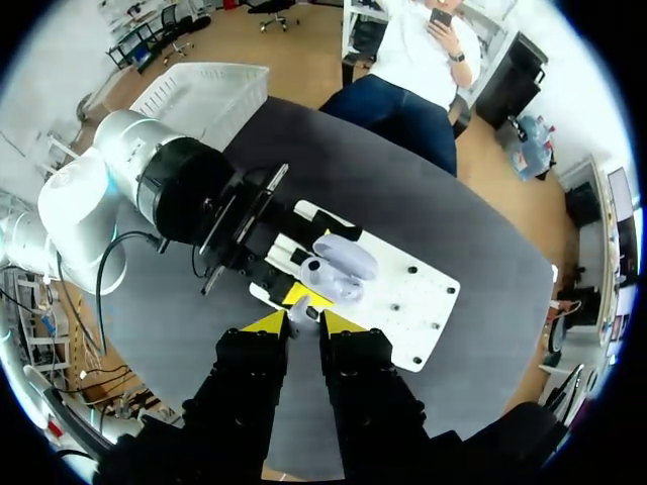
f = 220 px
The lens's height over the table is 31.0cm.
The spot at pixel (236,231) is 15.3cm above the table.
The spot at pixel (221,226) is 15.6cm above the table.
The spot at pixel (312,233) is 14.8cm above the table.
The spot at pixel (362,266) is 16.8cm above the table.
